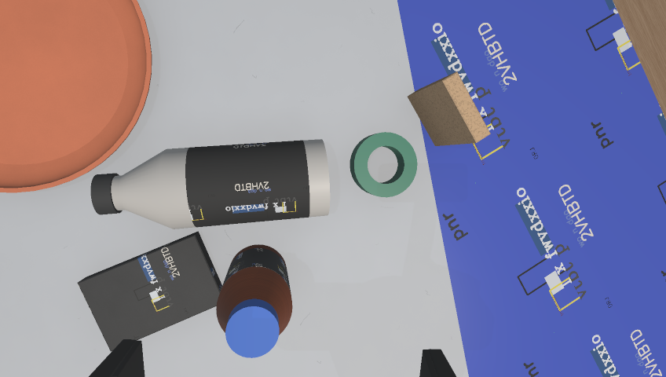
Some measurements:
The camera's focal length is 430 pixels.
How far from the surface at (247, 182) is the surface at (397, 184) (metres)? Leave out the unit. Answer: 0.13
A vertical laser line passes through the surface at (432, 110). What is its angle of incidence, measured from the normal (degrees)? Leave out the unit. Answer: 90
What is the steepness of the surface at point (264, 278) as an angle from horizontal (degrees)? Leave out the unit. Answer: 65
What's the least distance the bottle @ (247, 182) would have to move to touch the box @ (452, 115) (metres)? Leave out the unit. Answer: 0.09
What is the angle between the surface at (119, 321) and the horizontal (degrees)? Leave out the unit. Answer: 0
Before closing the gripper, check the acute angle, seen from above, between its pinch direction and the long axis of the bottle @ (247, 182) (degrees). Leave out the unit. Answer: 6
